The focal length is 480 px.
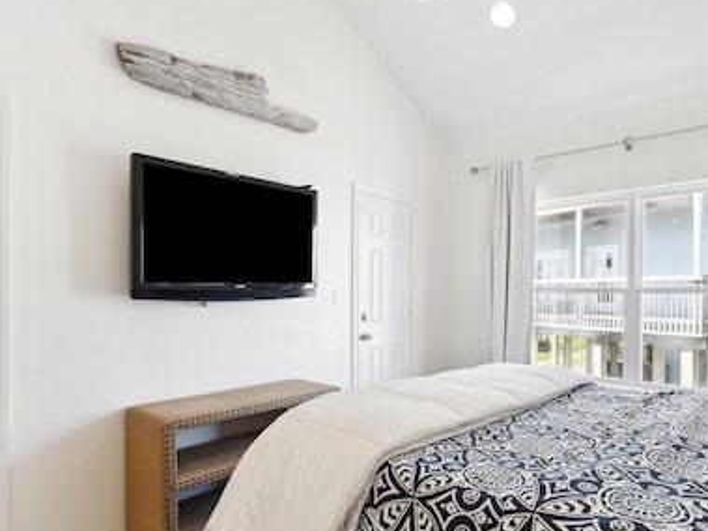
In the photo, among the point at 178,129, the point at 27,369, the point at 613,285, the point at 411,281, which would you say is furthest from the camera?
the point at 411,281

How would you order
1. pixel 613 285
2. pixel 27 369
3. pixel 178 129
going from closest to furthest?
pixel 27 369 → pixel 178 129 → pixel 613 285

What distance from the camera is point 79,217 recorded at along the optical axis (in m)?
2.41

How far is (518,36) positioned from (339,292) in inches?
84.4

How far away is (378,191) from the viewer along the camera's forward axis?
3801 millimetres

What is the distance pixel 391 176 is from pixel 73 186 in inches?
87.3

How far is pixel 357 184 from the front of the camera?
3.67 m

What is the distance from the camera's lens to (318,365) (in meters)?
3.34

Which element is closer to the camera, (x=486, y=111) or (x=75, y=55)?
(x=75, y=55)

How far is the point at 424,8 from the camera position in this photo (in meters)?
3.35

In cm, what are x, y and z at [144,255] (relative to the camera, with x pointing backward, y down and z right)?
(-246, -4, -96)

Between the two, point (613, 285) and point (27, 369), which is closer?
point (27, 369)

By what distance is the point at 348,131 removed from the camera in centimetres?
362

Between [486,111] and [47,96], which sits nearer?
[47,96]

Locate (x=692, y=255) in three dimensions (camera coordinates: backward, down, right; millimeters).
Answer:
(-3012, -71, 2308)

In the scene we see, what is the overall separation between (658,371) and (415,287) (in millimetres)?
1968

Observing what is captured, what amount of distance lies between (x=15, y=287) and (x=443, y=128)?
332 centimetres

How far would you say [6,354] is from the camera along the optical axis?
2.19 m

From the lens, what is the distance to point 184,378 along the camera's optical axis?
2.68 metres

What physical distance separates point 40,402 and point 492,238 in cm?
312

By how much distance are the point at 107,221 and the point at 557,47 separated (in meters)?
2.90

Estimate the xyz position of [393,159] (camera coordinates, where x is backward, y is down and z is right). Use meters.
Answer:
(-3.95, -0.85, 0.35)

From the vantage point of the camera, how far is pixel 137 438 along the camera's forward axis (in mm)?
2348
